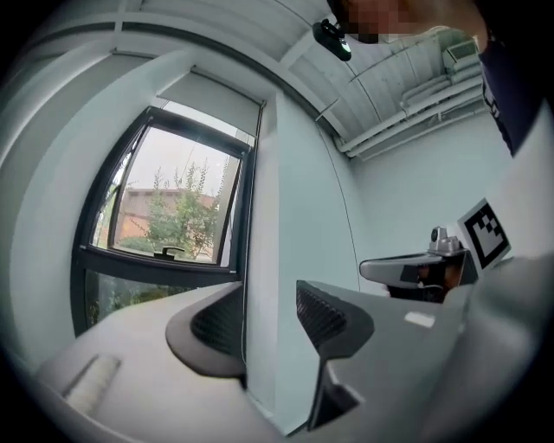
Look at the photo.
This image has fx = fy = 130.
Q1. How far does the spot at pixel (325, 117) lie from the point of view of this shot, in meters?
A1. 1.237 meters

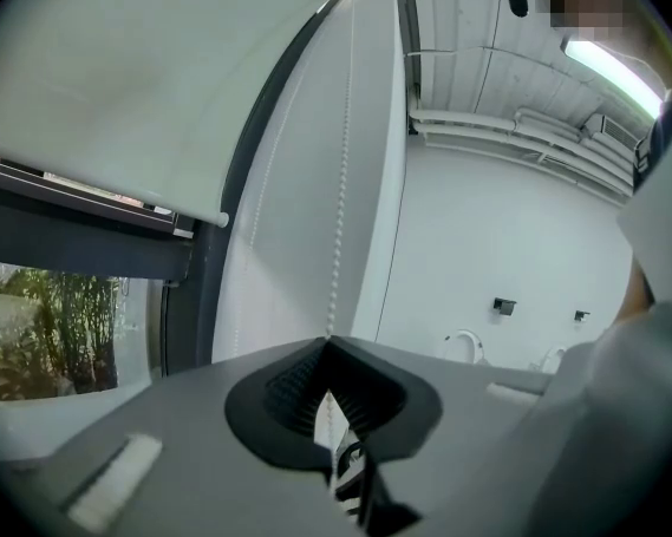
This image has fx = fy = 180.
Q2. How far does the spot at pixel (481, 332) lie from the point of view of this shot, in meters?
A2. 1.198 meters

